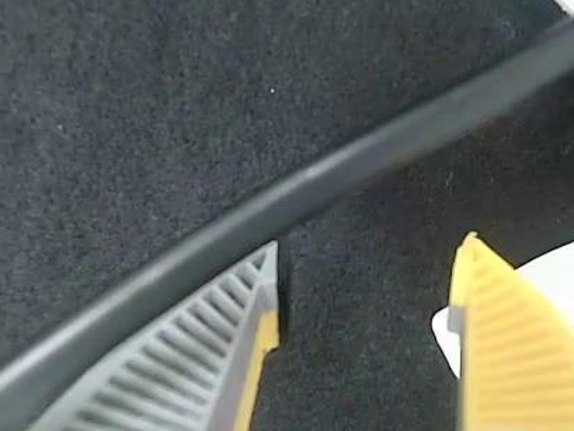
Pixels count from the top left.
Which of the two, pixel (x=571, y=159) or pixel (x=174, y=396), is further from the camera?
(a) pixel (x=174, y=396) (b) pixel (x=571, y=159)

(b) pixel (x=571, y=159)

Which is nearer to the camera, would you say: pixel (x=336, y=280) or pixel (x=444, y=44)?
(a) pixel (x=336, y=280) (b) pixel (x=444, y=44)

(b) pixel (x=444, y=44)

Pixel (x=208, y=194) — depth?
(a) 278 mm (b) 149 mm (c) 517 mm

(b) 149 mm

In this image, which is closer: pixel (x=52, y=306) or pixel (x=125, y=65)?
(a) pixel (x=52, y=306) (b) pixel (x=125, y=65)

(b) pixel (x=125, y=65)

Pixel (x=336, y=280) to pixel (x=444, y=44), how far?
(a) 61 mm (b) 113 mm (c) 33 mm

(a) 61 mm

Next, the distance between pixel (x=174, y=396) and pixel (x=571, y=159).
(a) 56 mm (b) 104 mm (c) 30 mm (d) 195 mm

(b) 104 mm

